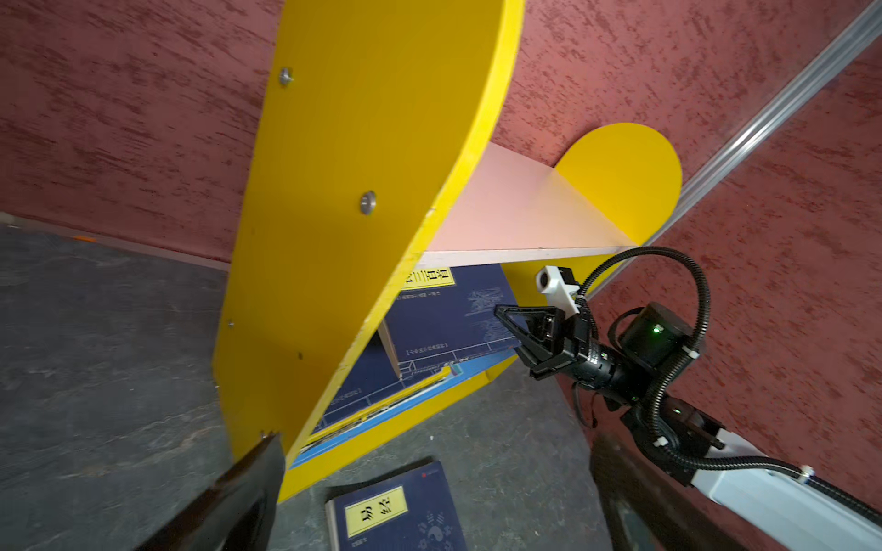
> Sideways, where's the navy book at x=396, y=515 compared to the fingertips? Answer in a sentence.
The off-center distance of the navy book at x=396, y=515 from the gripper centerline is 5.5 cm to the left.
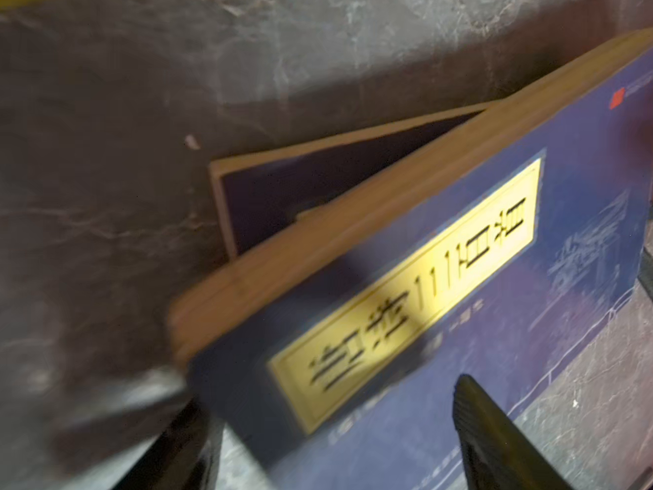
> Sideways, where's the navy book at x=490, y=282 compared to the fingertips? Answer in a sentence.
The off-center distance of the navy book at x=490, y=282 from the gripper centerline is 4.8 cm to the right.
